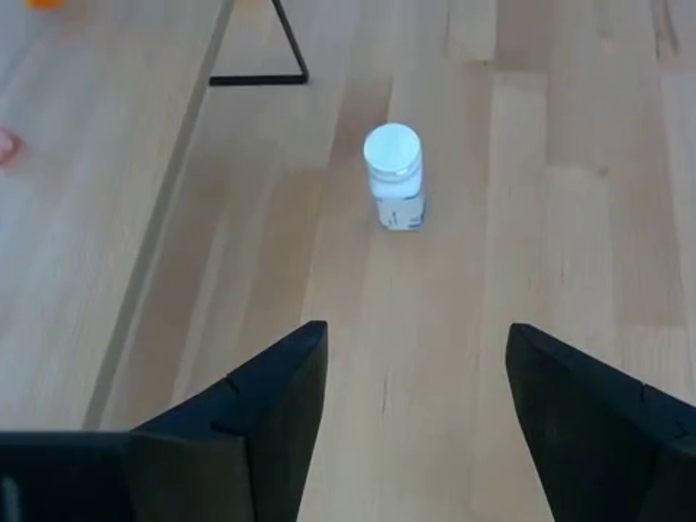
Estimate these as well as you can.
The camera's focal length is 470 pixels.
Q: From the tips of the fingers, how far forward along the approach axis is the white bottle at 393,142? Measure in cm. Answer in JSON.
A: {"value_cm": 23.4}
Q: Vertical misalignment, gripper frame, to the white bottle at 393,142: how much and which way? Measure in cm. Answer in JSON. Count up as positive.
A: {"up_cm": 2.5}
